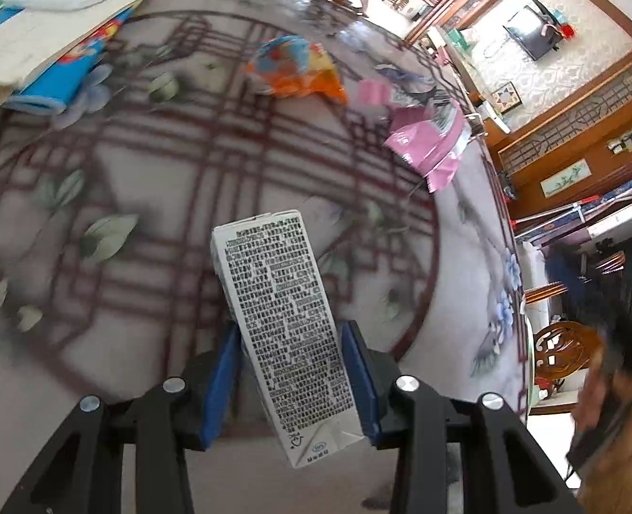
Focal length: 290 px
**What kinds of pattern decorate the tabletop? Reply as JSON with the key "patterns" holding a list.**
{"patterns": ["dark red lattice", "flowers and leaves"]}

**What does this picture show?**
A gripper with blue-padded fingers holds a small white printed box over a patterned tabletop with crumpled wrappers on it, with a room and wooden furniture in the background.

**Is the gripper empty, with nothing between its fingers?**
No, the gripper has a small white box between its fingers.

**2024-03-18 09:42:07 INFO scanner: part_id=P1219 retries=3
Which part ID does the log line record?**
The log line records part ID P1219.

**How far is the spot at pixel (391, 20) away from the table seen at (245, 504)?**
4.331 metres.

